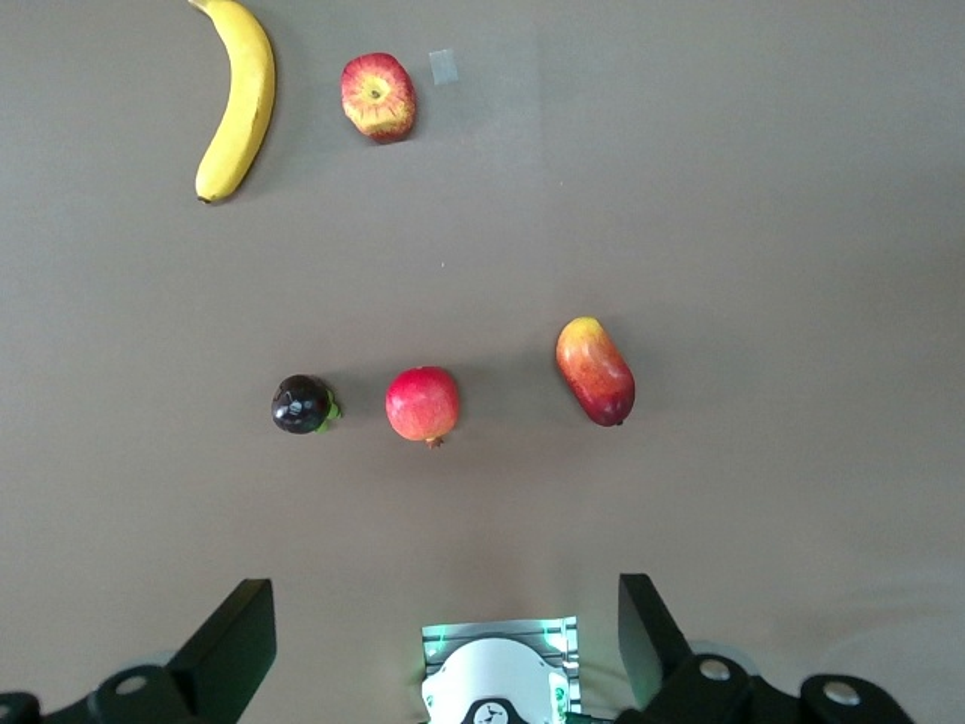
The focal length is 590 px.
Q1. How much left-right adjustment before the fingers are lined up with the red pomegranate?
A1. Left by 55 mm

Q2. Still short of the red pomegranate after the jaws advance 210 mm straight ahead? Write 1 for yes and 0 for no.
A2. 1

